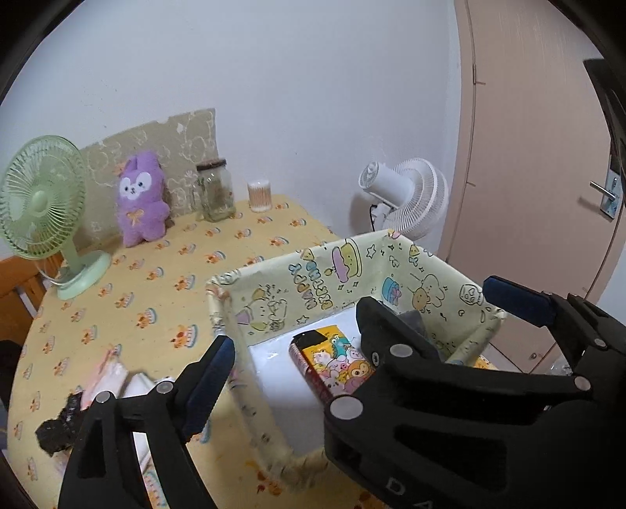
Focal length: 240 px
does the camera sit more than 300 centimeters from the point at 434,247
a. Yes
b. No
b. No

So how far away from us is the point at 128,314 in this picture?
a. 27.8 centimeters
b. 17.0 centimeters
a. 27.8 centimeters

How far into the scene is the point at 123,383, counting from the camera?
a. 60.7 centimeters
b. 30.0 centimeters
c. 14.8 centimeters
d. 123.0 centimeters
c. 14.8 centimeters

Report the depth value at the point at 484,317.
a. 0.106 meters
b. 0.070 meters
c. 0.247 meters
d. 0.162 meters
d. 0.162 meters

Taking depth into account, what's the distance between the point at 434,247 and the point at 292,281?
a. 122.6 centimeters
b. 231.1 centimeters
a. 122.6 centimeters

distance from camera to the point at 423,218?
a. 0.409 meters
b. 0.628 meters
b. 0.628 meters

